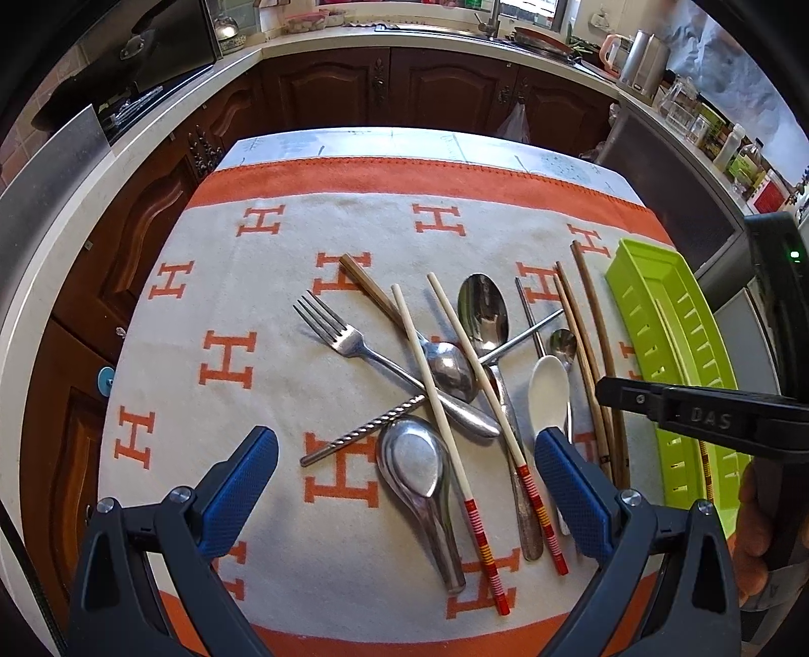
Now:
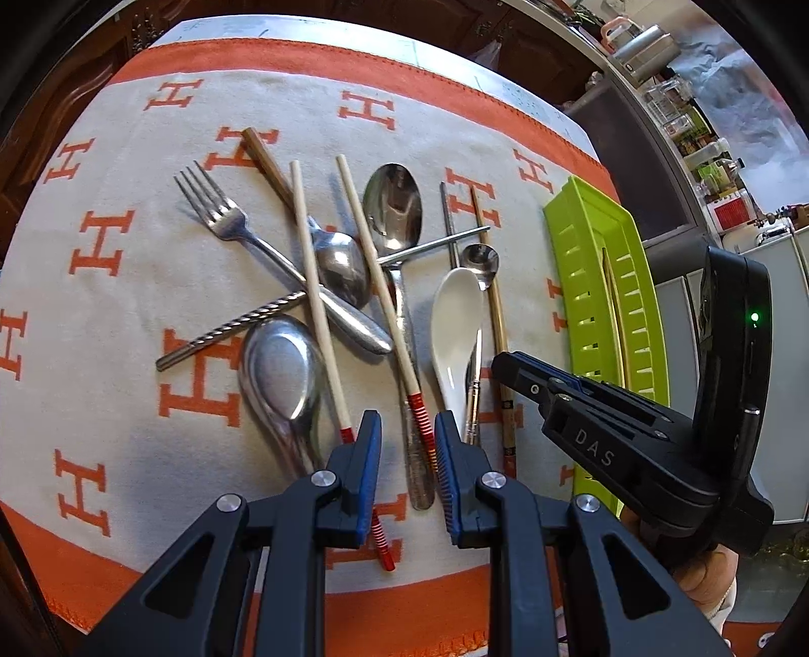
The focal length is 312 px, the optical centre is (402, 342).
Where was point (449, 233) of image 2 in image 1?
[531, 324]
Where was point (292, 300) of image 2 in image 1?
[414, 403]
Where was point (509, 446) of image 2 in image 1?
hidden
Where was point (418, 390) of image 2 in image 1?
[524, 462]
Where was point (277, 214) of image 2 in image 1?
[387, 331]
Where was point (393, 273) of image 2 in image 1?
[492, 368]
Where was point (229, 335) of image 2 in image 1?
[364, 435]
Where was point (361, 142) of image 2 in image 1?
[441, 254]
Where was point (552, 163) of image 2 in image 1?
[603, 226]
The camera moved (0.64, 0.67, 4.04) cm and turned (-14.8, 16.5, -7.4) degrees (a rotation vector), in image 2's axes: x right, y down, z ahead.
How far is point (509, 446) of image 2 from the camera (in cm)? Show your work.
In image 1: hidden, so can't triangulate
Depth ≈ 18.9 cm
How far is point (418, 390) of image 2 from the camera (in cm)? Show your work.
In image 1: (524, 462)
Lens distortion: too large to triangulate
Depth ≈ 16.4 cm
